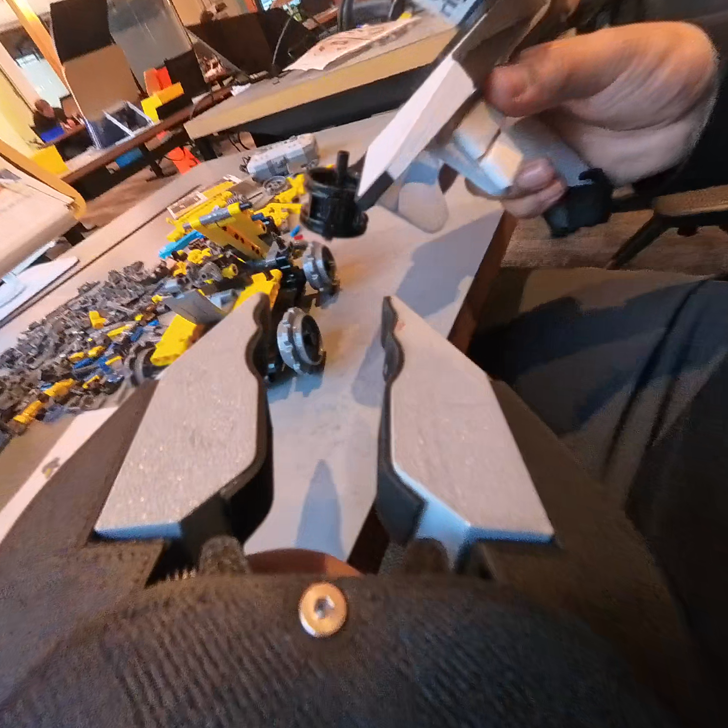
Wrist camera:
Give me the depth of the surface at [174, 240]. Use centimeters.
47.1
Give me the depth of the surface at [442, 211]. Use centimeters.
22.0
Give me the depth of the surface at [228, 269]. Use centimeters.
24.9
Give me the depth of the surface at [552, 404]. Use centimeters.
28.5
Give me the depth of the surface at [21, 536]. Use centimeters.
5.9
